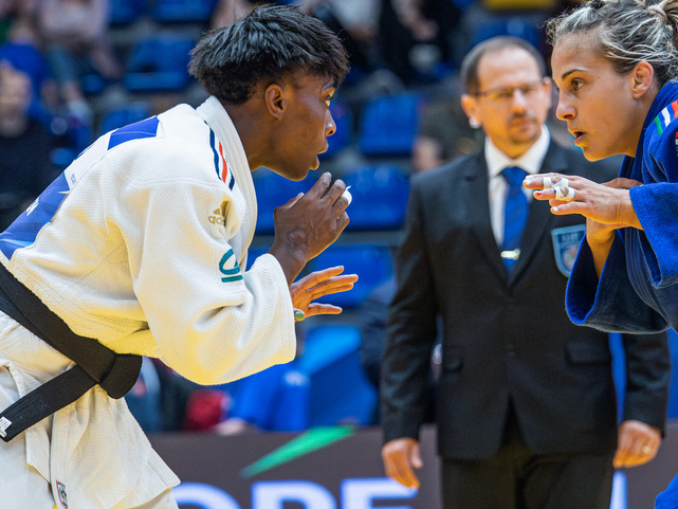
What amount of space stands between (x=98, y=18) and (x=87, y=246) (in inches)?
594

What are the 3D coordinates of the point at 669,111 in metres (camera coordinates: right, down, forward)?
(0.78, -0.34, 4.97)

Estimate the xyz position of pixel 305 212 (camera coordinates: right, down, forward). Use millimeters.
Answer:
(-85, -107, 5321)

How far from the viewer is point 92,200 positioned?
16.1 ft

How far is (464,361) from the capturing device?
732 cm

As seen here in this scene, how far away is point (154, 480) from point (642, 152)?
1.49 meters

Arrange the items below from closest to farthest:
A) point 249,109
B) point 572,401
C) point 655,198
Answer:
point 655,198 → point 249,109 → point 572,401

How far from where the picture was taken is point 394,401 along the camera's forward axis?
24.9 feet

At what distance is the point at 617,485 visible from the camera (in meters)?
9.12

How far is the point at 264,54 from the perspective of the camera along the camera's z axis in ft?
17.5

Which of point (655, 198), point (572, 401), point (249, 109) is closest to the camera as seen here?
point (655, 198)

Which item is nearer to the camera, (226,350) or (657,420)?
(226,350)

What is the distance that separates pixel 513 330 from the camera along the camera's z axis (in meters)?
7.17

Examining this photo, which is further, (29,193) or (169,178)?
(29,193)

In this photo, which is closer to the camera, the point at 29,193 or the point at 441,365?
the point at 441,365

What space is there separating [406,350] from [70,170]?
2733 millimetres

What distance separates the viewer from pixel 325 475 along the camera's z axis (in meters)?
9.38

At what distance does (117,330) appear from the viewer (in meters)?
5.07

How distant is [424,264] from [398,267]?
31 centimetres

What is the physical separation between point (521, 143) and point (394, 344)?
2.84 ft

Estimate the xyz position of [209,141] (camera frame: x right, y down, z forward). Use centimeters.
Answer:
(-31, -27, 507)

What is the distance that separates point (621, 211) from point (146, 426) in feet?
21.3

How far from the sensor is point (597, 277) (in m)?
5.94
